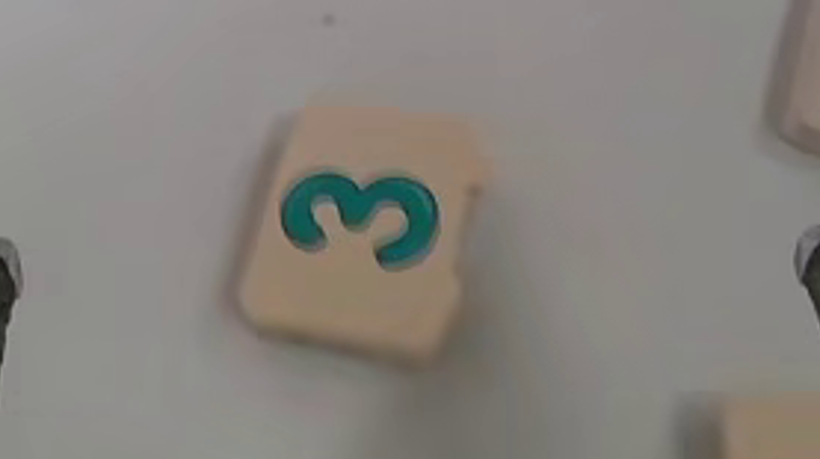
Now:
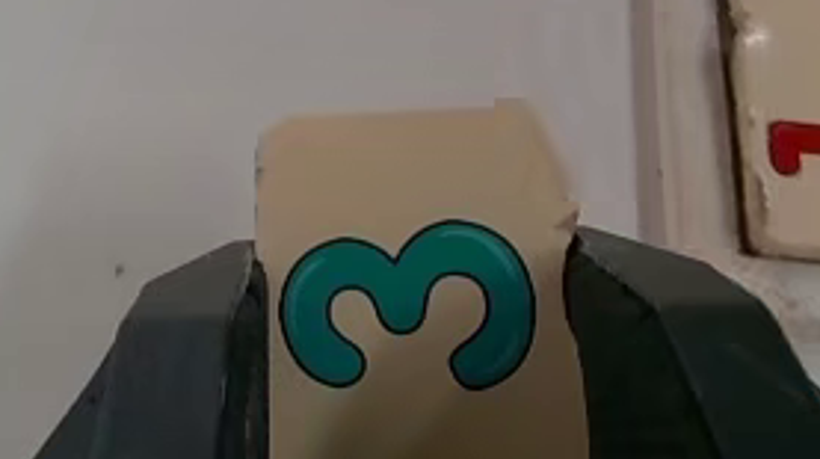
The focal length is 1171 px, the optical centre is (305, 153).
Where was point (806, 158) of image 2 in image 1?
out of view
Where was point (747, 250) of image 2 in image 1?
out of view
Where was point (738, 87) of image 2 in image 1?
out of view
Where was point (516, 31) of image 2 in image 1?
out of view
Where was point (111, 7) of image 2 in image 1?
out of view
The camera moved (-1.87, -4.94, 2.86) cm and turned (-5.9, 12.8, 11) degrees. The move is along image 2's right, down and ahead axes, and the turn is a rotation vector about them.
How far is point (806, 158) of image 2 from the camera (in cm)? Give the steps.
In image 1: out of view, so can't triangulate
Depth by eye ≈ 14.9 cm
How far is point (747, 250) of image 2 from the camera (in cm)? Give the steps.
In image 1: out of view, so can't triangulate
Depth by eye ≈ 14.7 cm
